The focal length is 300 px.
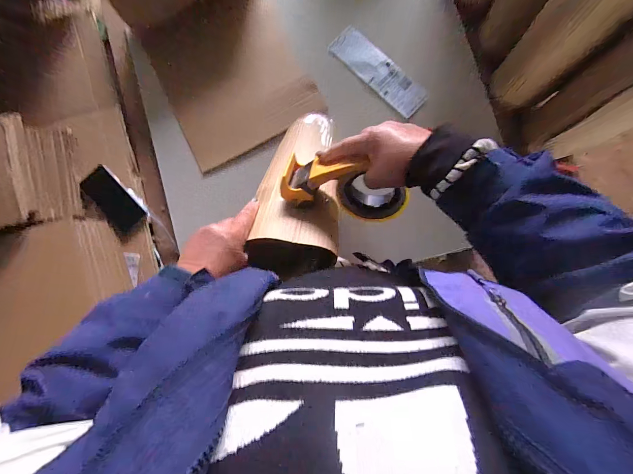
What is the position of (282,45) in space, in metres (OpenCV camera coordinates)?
(-0.084, -0.467, 0.735)

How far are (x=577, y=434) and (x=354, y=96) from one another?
742mm

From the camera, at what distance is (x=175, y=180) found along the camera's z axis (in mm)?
746

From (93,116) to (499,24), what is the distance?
96.3 centimetres

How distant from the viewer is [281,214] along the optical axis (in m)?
0.412

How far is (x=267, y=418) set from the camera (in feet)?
0.504

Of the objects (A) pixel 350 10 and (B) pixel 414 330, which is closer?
(B) pixel 414 330

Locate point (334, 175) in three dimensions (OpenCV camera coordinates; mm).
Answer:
(22, -79, 385)

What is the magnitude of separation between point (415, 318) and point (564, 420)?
0.101 meters

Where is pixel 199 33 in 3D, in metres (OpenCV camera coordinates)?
(-0.300, -0.522, 0.773)

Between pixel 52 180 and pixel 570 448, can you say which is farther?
pixel 52 180

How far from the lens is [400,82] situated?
0.725m

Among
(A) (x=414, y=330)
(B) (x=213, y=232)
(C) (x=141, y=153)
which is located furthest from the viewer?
(C) (x=141, y=153)

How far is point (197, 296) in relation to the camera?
0.182 meters

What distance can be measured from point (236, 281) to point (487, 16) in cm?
82.7

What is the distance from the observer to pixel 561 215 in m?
0.263

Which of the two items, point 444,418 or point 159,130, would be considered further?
point 159,130

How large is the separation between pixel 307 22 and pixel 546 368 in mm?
816

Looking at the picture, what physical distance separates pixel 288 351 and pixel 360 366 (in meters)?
0.045

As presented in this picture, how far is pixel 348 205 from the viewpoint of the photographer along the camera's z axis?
0.422m

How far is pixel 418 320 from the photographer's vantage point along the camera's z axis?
0.717 ft

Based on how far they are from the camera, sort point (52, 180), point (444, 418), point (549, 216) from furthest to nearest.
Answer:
point (52, 180), point (549, 216), point (444, 418)

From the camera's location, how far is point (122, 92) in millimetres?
771
